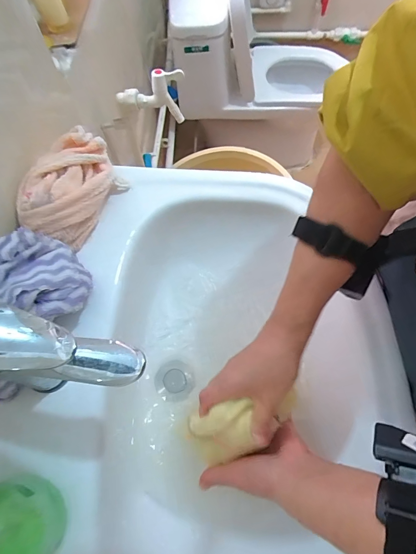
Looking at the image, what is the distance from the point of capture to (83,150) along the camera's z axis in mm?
405

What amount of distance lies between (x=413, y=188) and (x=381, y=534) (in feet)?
0.843

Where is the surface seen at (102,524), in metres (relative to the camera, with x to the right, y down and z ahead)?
(-0.117, 0.274, 0.363)

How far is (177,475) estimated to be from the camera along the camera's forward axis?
1.363ft

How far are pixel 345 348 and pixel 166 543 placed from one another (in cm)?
30.4

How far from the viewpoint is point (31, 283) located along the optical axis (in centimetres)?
31.8

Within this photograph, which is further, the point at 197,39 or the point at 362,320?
the point at 197,39

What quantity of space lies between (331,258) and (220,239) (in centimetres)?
24.1

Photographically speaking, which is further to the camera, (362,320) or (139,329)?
(139,329)

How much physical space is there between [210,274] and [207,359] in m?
0.133

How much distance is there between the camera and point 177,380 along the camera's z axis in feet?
1.607

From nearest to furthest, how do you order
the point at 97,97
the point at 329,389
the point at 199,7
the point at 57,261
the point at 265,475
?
the point at 265,475, the point at 57,261, the point at 329,389, the point at 97,97, the point at 199,7

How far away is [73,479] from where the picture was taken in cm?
38.5

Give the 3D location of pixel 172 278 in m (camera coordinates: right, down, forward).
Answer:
(-0.056, 0.002, 0.517)

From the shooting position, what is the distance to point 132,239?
18.78 inches

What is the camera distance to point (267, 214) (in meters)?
0.488

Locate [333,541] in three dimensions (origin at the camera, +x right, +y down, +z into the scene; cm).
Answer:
(9.9, 20.9, 26.0)

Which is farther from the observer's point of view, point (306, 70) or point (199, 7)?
point (306, 70)

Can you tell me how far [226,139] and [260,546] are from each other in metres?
1.266

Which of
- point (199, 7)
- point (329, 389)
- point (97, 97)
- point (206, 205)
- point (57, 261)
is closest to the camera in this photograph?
point (57, 261)

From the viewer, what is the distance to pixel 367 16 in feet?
4.707

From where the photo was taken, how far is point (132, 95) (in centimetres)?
61.7

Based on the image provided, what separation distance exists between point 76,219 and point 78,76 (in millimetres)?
408
